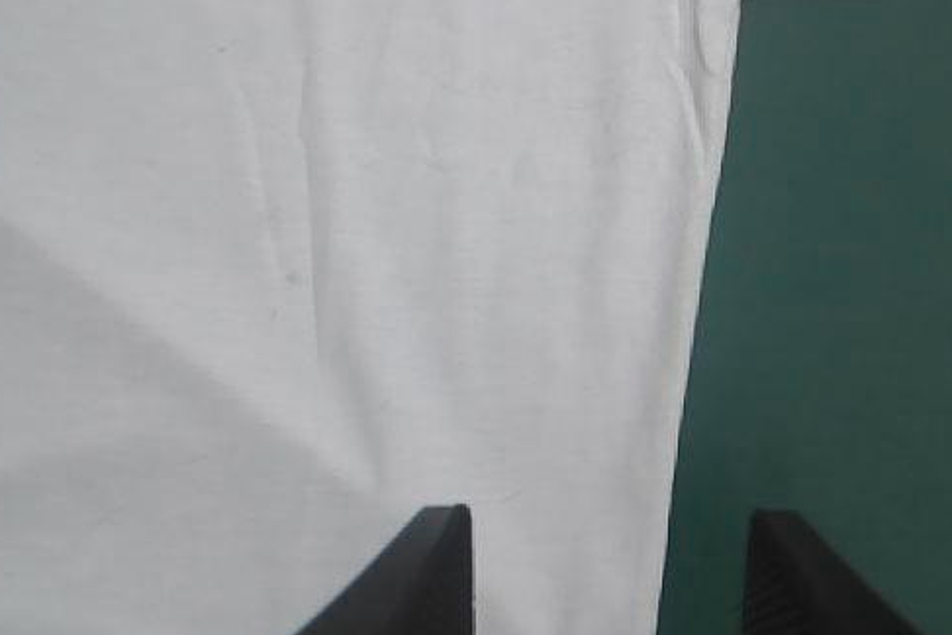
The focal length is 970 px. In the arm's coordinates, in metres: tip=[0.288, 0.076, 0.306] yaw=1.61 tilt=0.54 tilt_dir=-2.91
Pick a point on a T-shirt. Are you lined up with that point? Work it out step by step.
T-shirt: pixel (345, 177)
Spot straight below the gripper: (667, 520)
Gap right in the image ≈ -0.121 m
Gap up in the image ≈ 0.125 m
Image right, in the arm's axes = (cos(yaw), sin(yaw)) = (cos(1.61), sin(1.61)) = (-0.039, 0.999)
Image up, in the arm's axes = (-sin(yaw), cos(yaw)) = (-0.999, -0.039)
Move = gap right × image right + gap up × image up = -0.121 × (-0.039, 0.999) + 0.125 × (-0.999, -0.039) = (-0.120, -0.126) m
Goal = tip + move = (0.288, 0.076) + (-0.120, -0.126) = (0.168, -0.050) m
Distance to move = √((-0.120)² + (-0.126)²) = 0.174 m
Lined up (within 0.02 m)? 0.174 ≥ 0.02, so no
